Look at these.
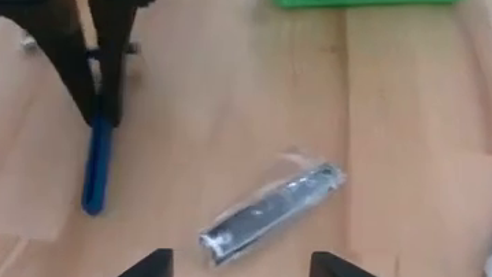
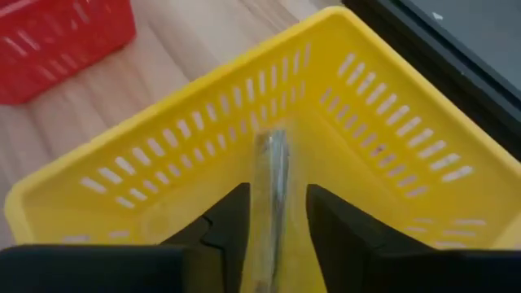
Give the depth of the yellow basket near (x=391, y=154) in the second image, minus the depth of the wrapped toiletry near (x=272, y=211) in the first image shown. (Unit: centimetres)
-7.3
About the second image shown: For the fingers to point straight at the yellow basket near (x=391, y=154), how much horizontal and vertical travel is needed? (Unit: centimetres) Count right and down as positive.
[5.7, -0.5]
